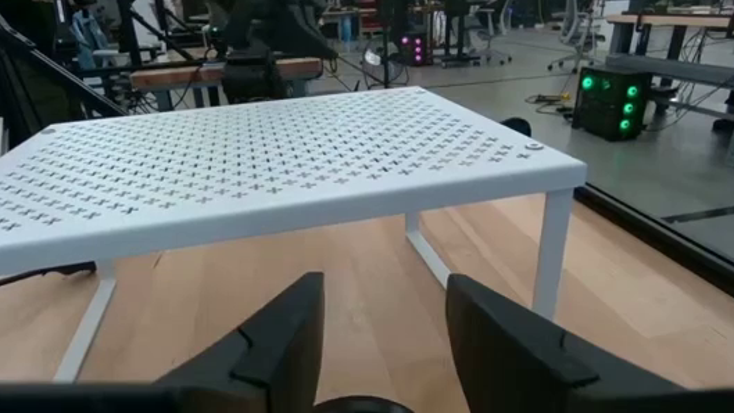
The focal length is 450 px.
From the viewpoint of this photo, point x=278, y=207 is 19.3 cm away.
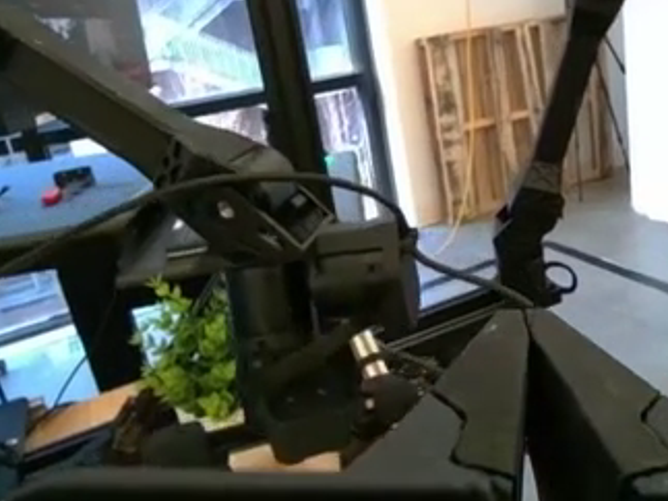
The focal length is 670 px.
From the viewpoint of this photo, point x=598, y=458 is 6.3 cm away.
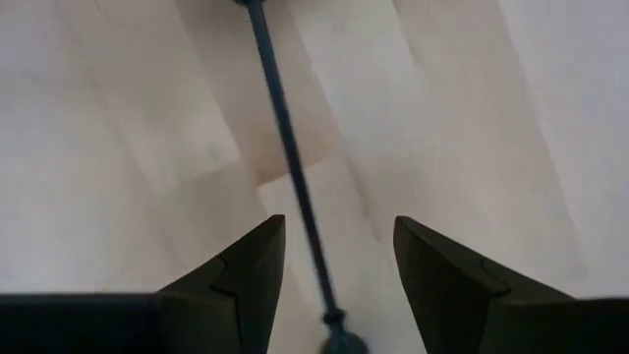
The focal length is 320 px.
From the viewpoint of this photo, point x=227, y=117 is 14.8 cm away.
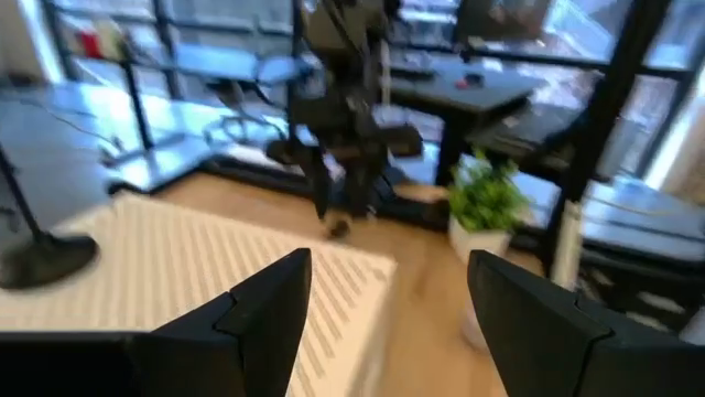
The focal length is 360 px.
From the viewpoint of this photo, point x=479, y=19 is 91.4 cm away.
